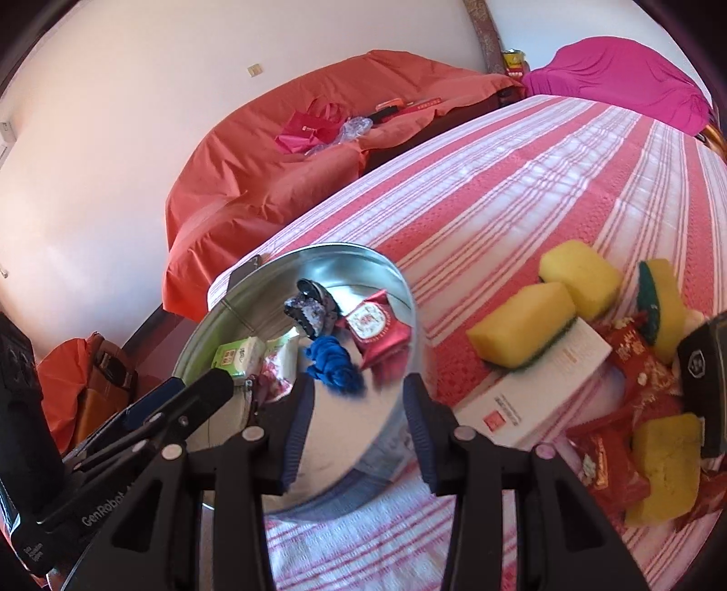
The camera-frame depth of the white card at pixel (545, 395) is 137 millimetres.
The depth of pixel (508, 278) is 236 millimetres.
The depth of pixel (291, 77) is 1385 millimetres.
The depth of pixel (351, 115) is 1325 millimetres.
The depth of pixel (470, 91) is 1128 millimetres.
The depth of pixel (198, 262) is 860 millimetres.
